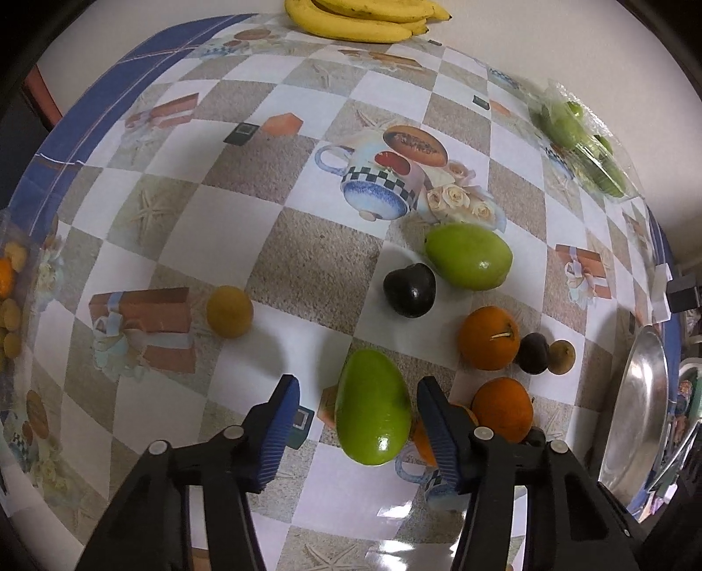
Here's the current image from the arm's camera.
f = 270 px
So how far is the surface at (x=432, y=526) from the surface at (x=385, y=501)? 4.4 cm
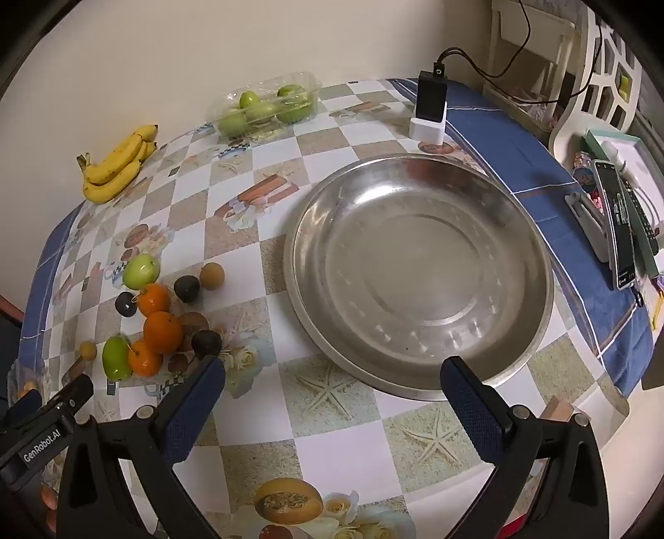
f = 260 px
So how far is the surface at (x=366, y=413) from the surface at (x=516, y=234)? 21.0 cm
